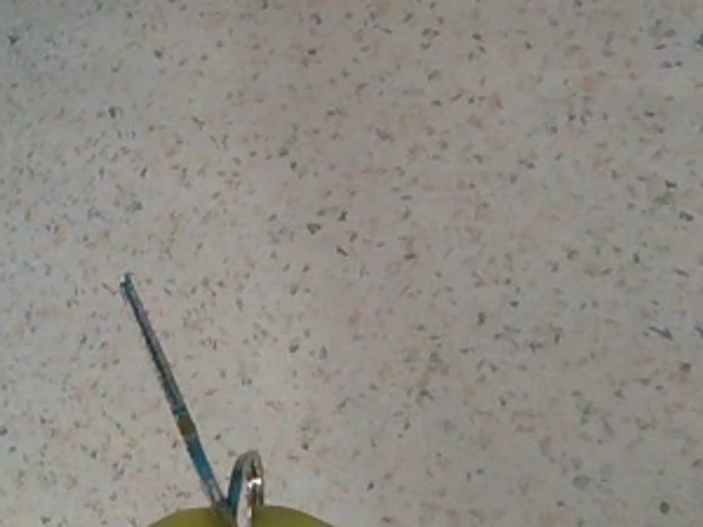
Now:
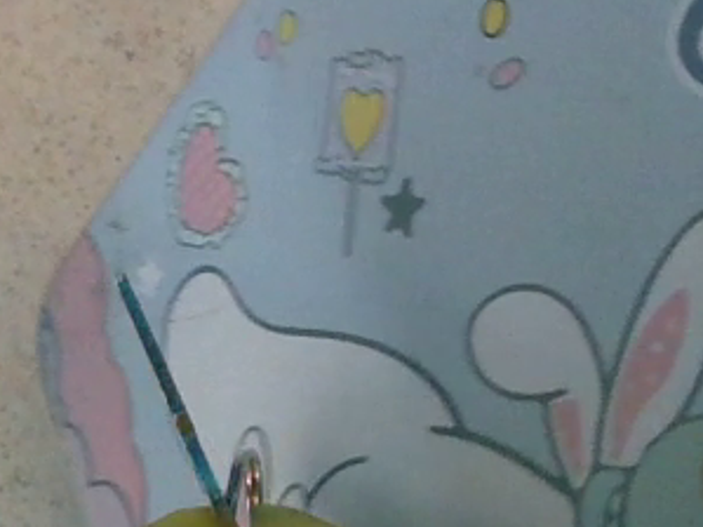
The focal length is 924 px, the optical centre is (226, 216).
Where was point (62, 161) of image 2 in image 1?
out of view
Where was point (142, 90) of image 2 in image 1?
out of view
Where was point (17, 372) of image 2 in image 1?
out of view
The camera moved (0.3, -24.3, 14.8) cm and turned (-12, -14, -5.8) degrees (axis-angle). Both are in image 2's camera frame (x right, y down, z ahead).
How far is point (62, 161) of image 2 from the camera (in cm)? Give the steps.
In image 1: out of view, so can't triangulate
Depth by eye: about 30.4 cm
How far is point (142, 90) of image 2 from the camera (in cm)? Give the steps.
In image 1: out of view, so can't triangulate
Depth by eye: about 27.3 cm
